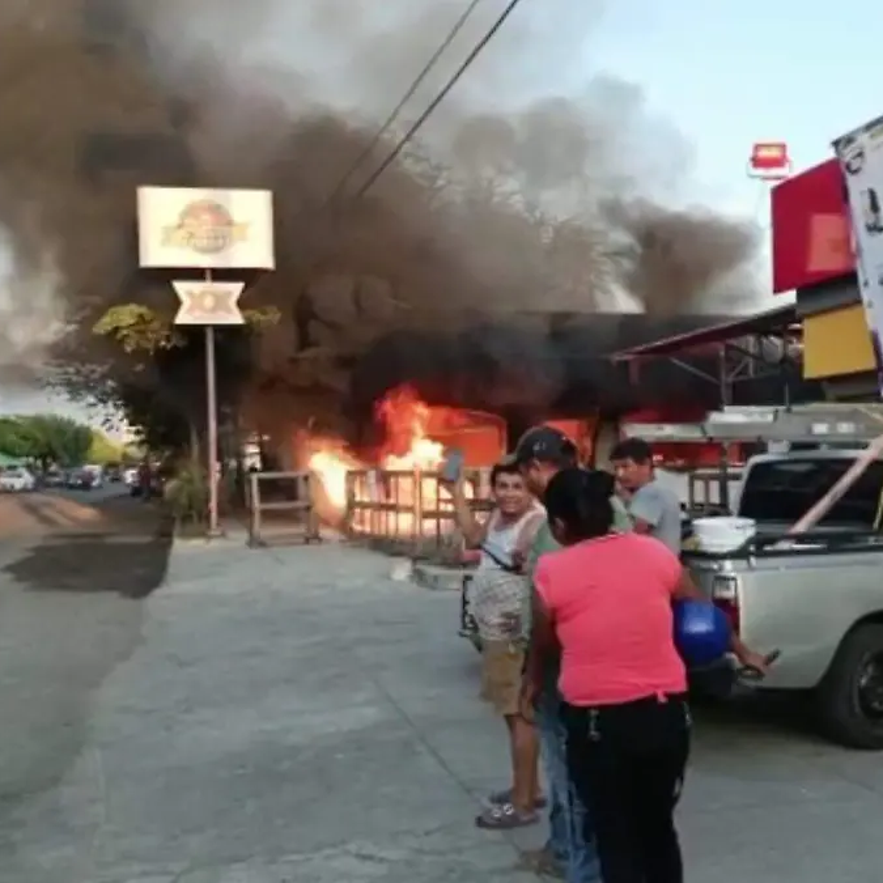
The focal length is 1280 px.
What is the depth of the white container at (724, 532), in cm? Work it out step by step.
Endpoints: (692, 532), (756, 532)
Physical span: about 30.4 cm
Apparent span = 756 - 692 = 64 px
Distance from the camera = focal length * physical span / apparent span = 1280 * 30.4 / 64 = 608.0 cm
